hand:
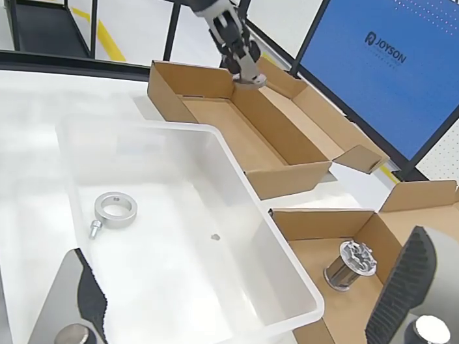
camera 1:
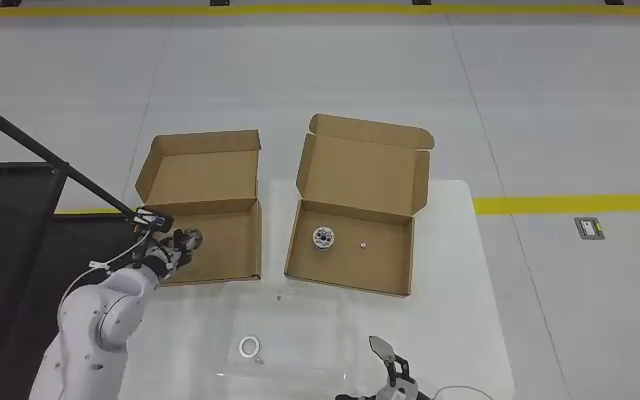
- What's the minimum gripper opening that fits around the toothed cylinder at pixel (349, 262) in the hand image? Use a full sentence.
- For the toothed cylinder at pixel (349, 262) in the hand image, the width is 1.8 inches.
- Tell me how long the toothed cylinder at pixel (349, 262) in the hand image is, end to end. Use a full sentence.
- End to end, the toothed cylinder at pixel (349, 262) in the hand image spans about 2.9 inches.
